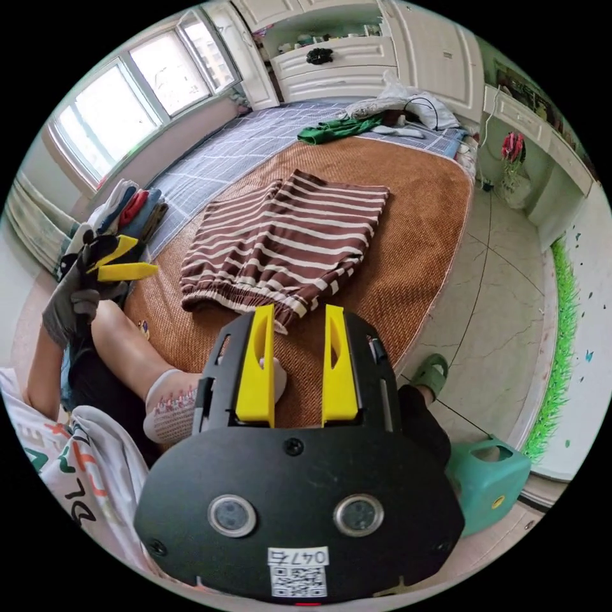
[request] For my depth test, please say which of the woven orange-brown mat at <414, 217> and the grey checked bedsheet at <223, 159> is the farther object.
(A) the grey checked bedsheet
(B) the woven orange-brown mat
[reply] A
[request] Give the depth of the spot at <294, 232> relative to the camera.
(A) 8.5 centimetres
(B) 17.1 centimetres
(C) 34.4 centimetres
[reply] C
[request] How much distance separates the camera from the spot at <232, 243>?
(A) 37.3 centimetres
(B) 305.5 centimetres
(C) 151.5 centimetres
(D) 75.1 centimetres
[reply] A
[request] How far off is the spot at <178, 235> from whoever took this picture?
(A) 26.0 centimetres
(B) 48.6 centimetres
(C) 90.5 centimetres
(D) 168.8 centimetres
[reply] B
